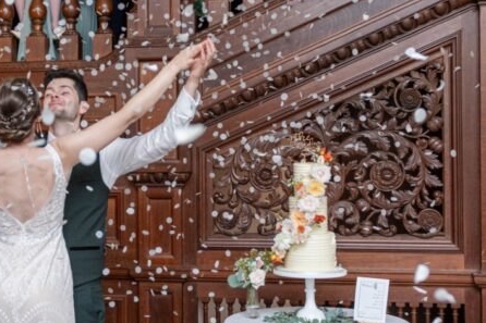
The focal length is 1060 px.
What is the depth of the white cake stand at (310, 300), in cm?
419.5
